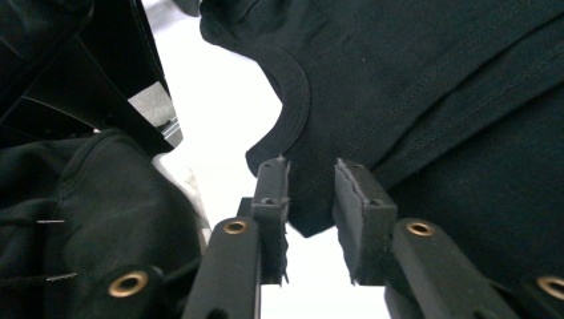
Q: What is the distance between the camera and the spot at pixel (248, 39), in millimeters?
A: 231 mm.
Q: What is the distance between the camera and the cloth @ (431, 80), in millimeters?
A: 120 mm.
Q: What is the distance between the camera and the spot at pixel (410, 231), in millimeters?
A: 65 mm.
